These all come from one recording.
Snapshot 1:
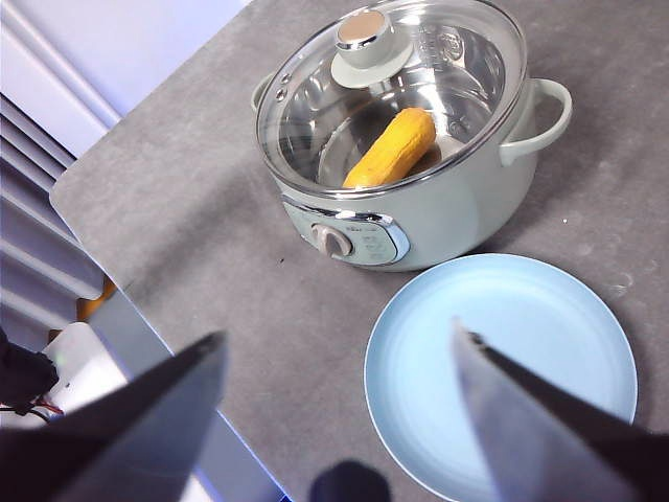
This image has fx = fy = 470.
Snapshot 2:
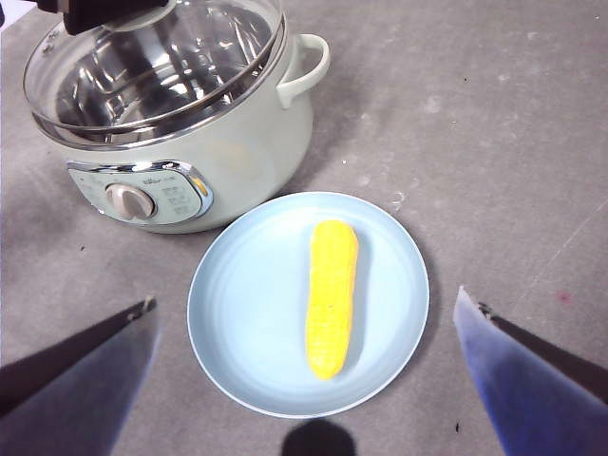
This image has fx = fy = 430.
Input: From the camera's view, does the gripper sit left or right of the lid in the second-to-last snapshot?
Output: Left
